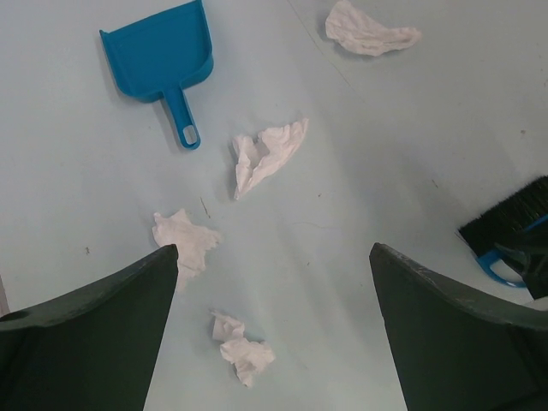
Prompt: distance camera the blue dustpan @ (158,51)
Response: 0.388 metres

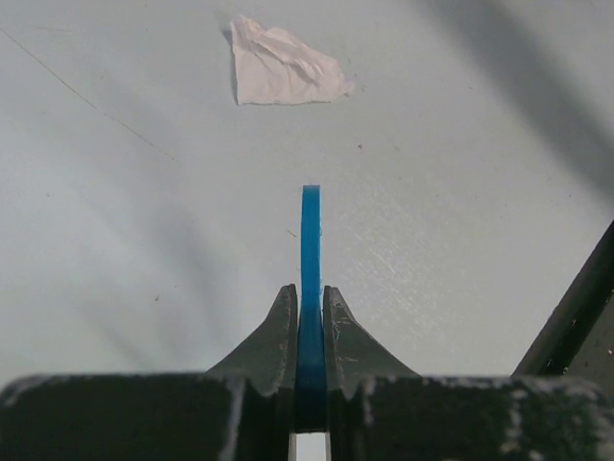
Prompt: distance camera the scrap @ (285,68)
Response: 0.379 metres

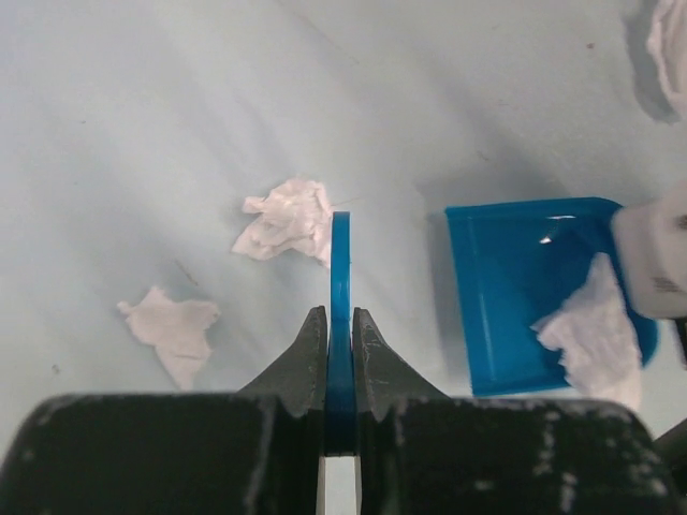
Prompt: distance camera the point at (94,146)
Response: 0.326 metres

